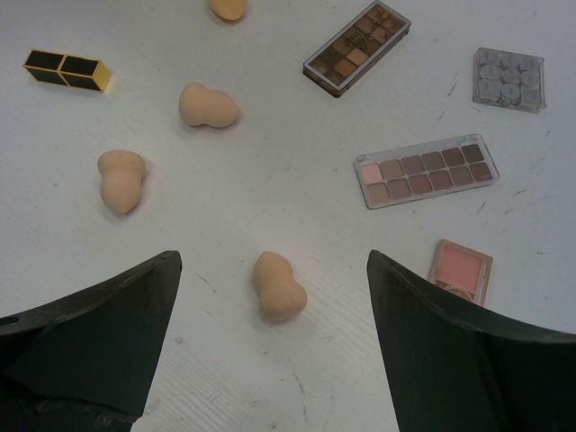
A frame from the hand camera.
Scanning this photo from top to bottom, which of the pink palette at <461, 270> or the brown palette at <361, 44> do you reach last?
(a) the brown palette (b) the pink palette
b

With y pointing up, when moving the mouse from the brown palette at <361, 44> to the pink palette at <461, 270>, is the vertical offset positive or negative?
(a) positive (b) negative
b

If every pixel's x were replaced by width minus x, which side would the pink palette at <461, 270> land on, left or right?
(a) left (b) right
a

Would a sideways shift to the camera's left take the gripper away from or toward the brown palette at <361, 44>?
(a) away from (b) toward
a

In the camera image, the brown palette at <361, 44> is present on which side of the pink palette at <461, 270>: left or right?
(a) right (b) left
b

